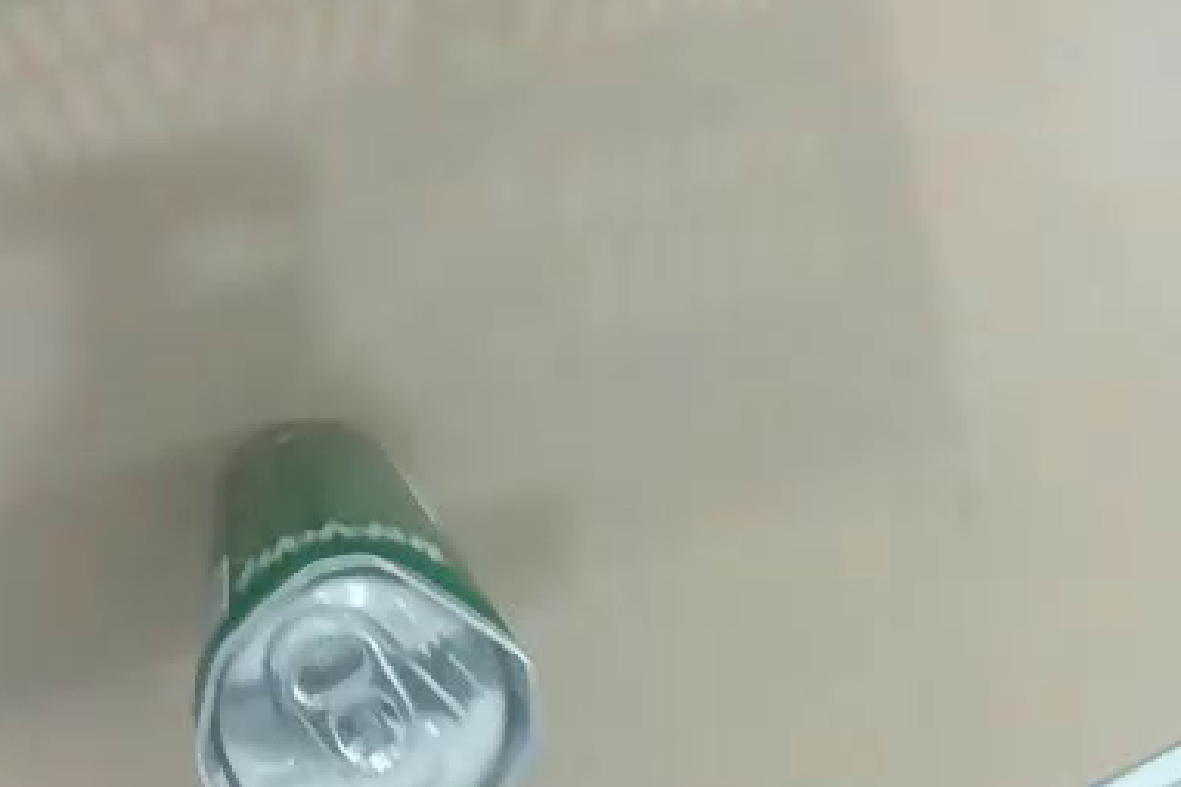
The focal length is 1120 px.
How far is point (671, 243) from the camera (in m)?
0.300
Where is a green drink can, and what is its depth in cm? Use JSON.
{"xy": [364, 686], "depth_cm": 17.0}
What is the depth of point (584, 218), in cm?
29.3
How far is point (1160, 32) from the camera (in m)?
0.315
